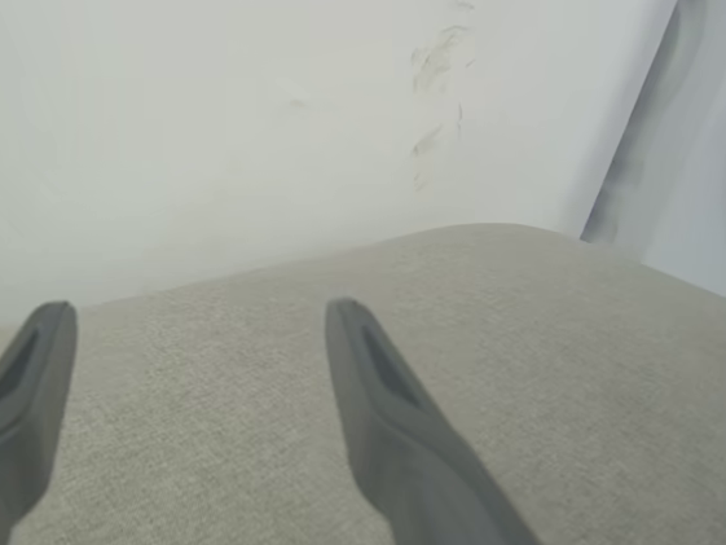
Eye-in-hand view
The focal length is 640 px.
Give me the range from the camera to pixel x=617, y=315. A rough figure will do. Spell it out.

forty-four centimetres

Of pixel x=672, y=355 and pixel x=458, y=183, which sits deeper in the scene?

pixel x=458, y=183

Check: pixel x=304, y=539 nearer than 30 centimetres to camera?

yes

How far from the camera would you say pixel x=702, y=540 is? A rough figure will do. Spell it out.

twenty-five centimetres

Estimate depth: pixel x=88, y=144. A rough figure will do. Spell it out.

forty-three centimetres

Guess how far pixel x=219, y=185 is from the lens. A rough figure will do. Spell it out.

fifty-four centimetres

